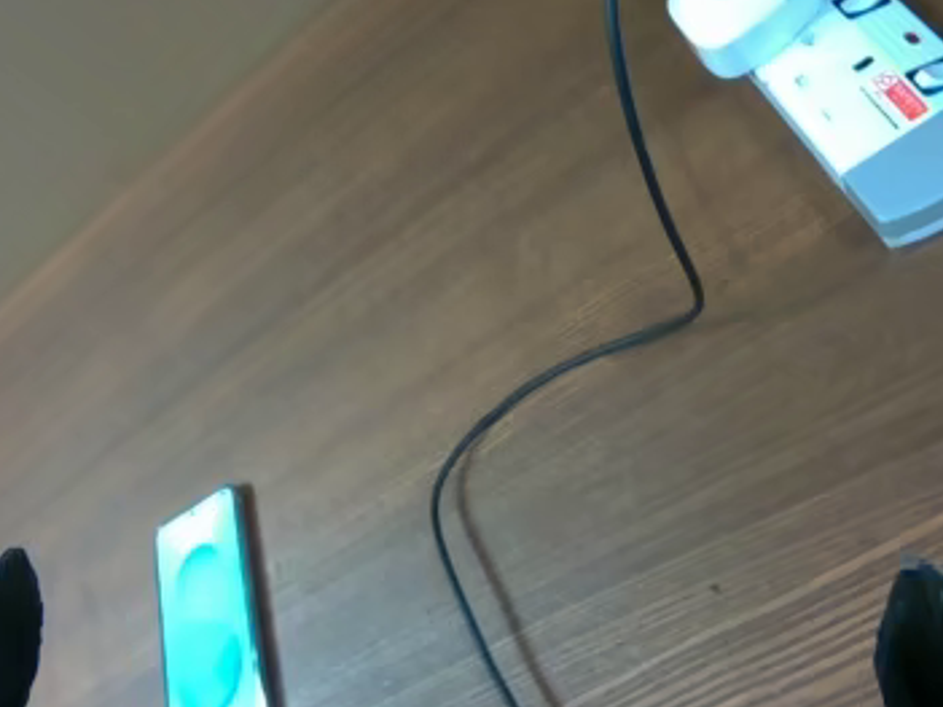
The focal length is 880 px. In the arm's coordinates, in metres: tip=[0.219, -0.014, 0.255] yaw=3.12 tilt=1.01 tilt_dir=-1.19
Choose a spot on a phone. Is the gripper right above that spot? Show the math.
Phone: pixel (210, 625)
Where the gripper would land: (876, 689)
Offset right in the picture ≈ -0.328 m
Offset up in the picture ≈ 0.035 m
Picture right, in the arm's axes = (cos(yaw), sin(yaw)) = (cos(3.12), sin(3.12)) = (-1.000, 0.022)
Picture up, in the arm's axes = (-sin(yaw), cos(yaw)) = (-0.022, -1.000)
Move = offset right × picture right + offset up × picture up = -0.328 × (-1.000, 0.022) + 0.035 × (-0.022, -1.000) = (0.327, -0.042) m
Goal = tip + move = (0.219, -0.014) + (0.327, -0.042) = (0.546, -0.056) m
Distance to move = √(0.327² + (-0.042)²) = 0.330 m
Lined up (within 0.02 m)? 0.330 ≥ 0.02, so no
